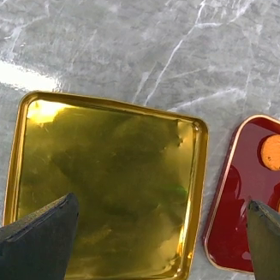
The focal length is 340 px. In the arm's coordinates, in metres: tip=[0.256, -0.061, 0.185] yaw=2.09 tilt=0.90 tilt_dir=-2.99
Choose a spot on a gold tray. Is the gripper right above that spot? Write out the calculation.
Gold tray: at (107, 163)
Spot straight below the gripper: (91, 173)
Gap right in the picture: about 0.014 m
Gap up in the picture: about 0.009 m
Picture right, in the arm's axes = (cos(yaw), sin(yaw)) = (cos(2.09), sin(2.09)) = (-0.496, 0.868)
Picture up, in the arm's axes = (-sin(yaw), cos(yaw)) = (-0.868, -0.496)
Move = gap right * picture right + gap up * picture up = 0.014 * (-0.496, 0.868) + 0.009 * (-0.868, -0.496) = (-0.015, 0.008) m
New position = tip + move = (0.256, -0.061) + (-0.015, 0.008) = (0.241, -0.053) m
Length of the move = sqrt((-0.015)^2 + 0.008^2) = 0.017 m
Lined up (within 0.02 m)? 0.017 < 0.02, so yes
